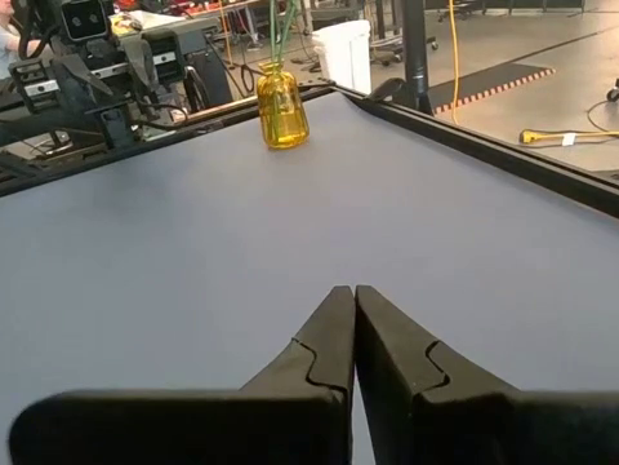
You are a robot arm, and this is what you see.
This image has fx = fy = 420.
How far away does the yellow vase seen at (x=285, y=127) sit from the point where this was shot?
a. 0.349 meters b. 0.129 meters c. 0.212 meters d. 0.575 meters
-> d
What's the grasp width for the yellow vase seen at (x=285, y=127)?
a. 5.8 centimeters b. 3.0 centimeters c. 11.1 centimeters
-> a
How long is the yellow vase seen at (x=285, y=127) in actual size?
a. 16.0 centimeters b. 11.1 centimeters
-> b
